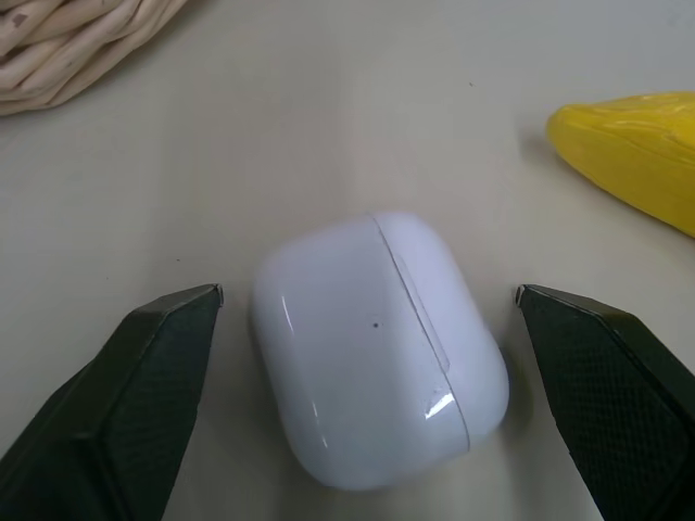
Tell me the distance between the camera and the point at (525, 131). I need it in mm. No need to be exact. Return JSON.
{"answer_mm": 125}
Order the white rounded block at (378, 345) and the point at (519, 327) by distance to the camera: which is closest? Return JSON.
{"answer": "white rounded block at (378, 345)"}
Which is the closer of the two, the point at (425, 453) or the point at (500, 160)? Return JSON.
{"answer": "point at (425, 453)"}
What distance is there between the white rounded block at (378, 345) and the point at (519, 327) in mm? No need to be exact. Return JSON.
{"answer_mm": 41}
